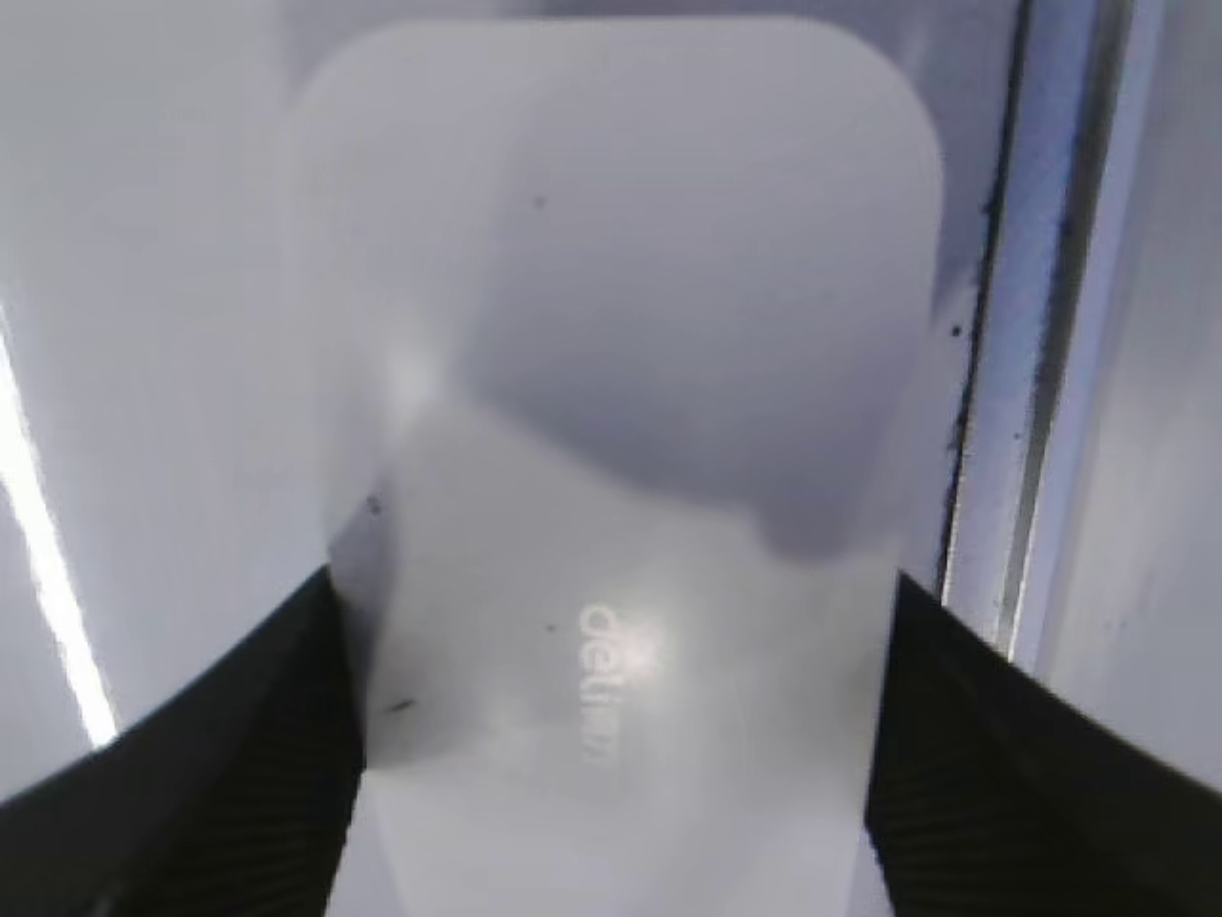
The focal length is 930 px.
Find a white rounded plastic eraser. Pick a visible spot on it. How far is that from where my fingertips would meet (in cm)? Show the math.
Where the fingertips would meet: pixel (606, 619), depth: about 12.1 cm
White rounded plastic eraser: pixel (613, 262), depth: about 8.8 cm
Ahead = object depth - fingertip depth = 8.8 - 12.1 = -3.3 cm
Right of the fingertips: about 0.1 cm
Down from the fingertips: about -4.0 cm
Total distance = sqrt(ahead^2 + right^2 + down^2) = sqrt((-3.3)^2 + 0.1^2 + (-4.0)^2) = 5.2 cm
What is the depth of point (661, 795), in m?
0.11
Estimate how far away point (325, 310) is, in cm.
9.1
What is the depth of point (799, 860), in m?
0.12
